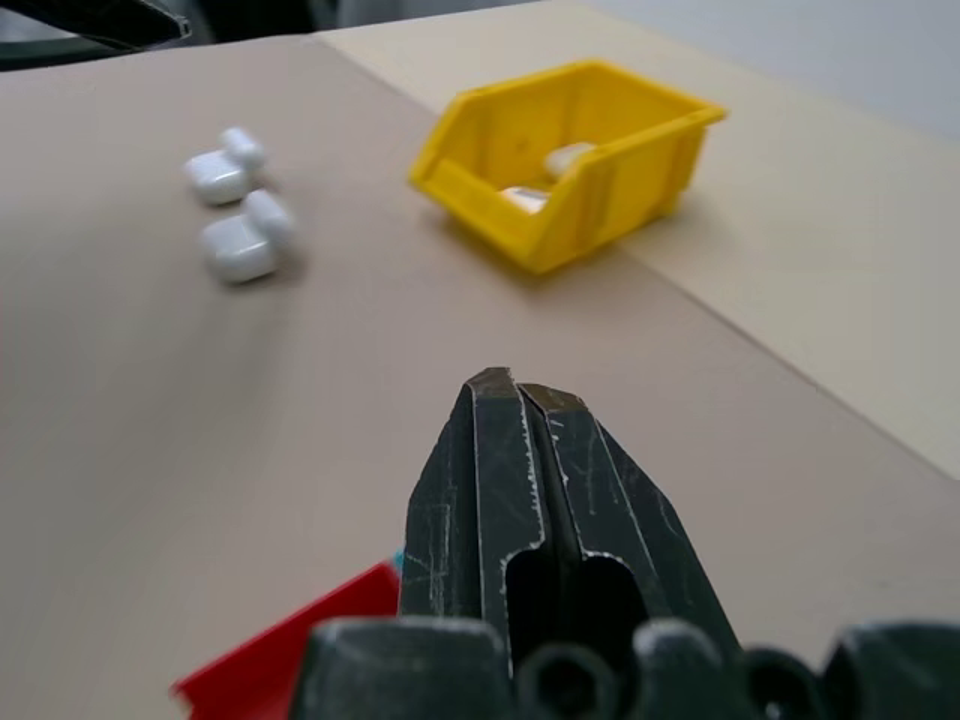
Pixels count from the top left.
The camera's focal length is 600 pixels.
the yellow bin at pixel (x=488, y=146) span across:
16.2 cm.
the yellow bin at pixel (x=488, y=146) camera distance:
39.7 cm.
